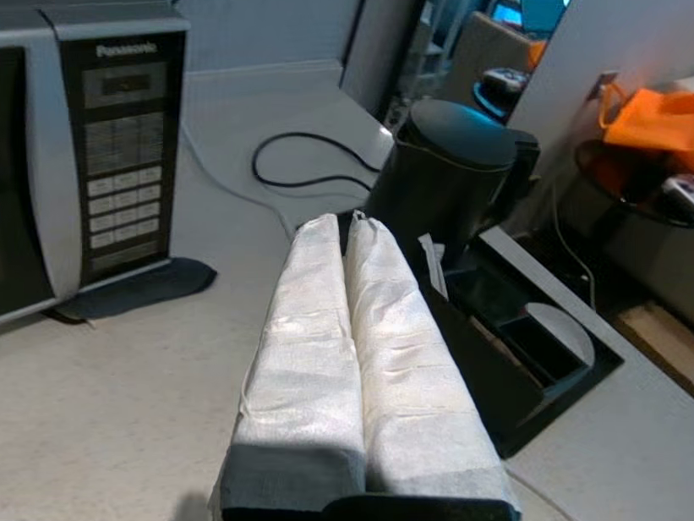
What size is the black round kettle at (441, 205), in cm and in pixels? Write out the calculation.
True size: about 16.1 cm
Endpoints: (417, 261), (482, 115)
Apparent size = sqrt((482 - 417)^2 + (261 - 115)^2) = 160 px
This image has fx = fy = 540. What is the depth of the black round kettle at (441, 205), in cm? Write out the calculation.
Depth = focal length * true size / apparent size = 540 * 16.1 / 160 = 54.3 cm
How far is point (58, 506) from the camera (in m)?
0.418
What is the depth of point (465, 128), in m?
0.530
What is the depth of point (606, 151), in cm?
152.9
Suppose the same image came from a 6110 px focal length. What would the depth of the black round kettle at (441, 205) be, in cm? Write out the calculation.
Depth = focal length * true size / apparent size = 6110 * 16.1 / 160 = 614.8 cm
